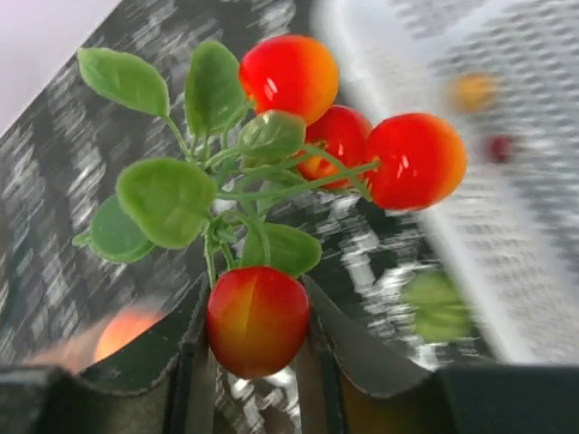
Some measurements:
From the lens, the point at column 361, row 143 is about 5.3 in away.
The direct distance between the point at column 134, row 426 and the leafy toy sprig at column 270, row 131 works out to 3.2 in.
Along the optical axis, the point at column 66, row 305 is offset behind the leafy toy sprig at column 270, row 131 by 20.0 in.
